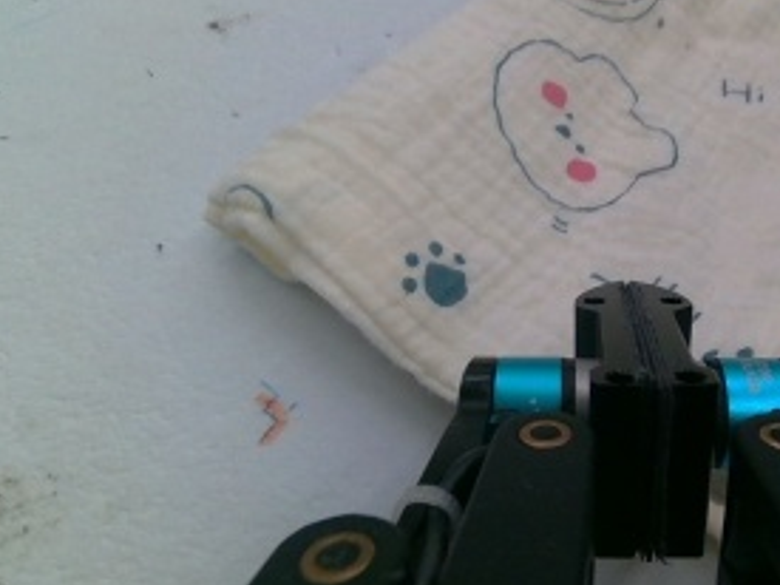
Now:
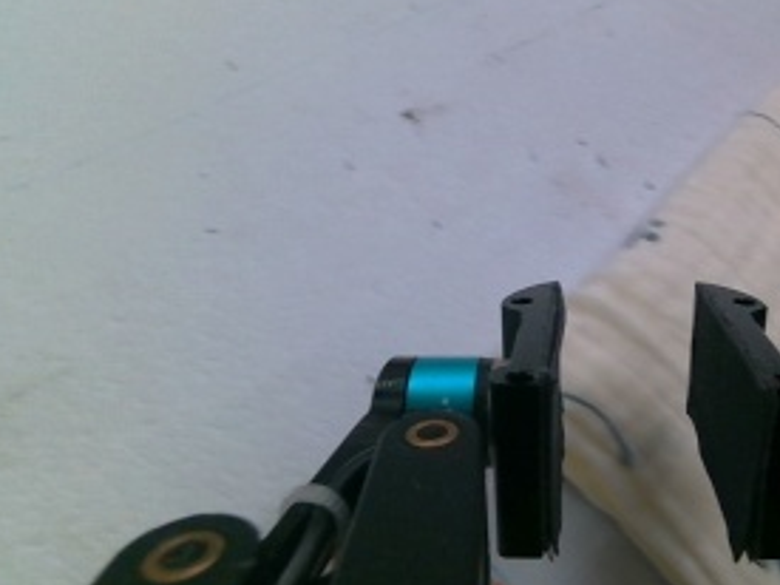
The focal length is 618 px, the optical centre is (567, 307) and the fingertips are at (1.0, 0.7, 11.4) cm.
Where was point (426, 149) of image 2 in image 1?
[230, 53]
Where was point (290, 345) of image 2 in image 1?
[80, 225]
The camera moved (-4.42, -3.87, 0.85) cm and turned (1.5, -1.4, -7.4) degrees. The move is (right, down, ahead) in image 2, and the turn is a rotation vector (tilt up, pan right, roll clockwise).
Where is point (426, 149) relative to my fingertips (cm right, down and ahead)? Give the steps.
Match in image 1: (230, 53)
Lens distortion: small
Corrected for the turn = (230, 53) rotated by (-1.5, 1.4, 7.4) degrees = (286, 35)
Parallax in x = 286 - 426 = -140 px
Pixels from centre = 286 - 567 = -281 px
Depth = (focal length * move right - pixels from centre * move ahead) / parallax = (618 * (-4.42) - (-281) * 0.85) / (-140) = (-2731.56 - (-238.85)) / (-140) = -2492.71 / (-140) = 17.8 cm
Right of the camera = (x - centre x) * depth / focal length = (426 - 567) * 17.8 / 618 = -4.1 cm
Down from the camera = (y - centre y) * depth / focal length = (149 - 307) * 17.8 / 618 = -4.6 cm
From the fingertips = (right, down, depth) - fingertips = (-4.1, -4.6, 17.8) - (1.0, 0.7, 11.4) = (-5.1, -5.3, 6.4) cm
Between the fingers? no
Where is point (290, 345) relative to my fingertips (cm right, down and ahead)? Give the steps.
Match in image 1: (80, 225)
Lens distortion: small
Corrected for the turn = (80, 225) rotated by (-1.5, 1.4, 7.4) degrees = (119, 183)
Parallax in x = 119 - 290 = -171 px
Pixels from centre = 119 - 567 = -448 px
Depth = (focal length * move right - pixels from centre * move ahead) / parallax = (618 * (-4.42) - (-448) * 0.85) / (-171) = (-2731.56 - (-380.8)) / (-171) = -2350.76 / (-171) = 13.7 cm
Right of the camera = (x - centre x) * depth / focal length = (290 - 567) * 13.7 / 618 = -6.1 cm
Down from the camera = (y - centre y) * depth / focal length = (345 - 307) * 13.7 / 618 = 0.8 cm
From the fingertips = (right, down, depth) - fingertips = (-6.1, 0.8, 13.7) - (1.0, 0.7, 11.4) = (-7.1, 0.1, 2.3) cm
Between the fingers? no
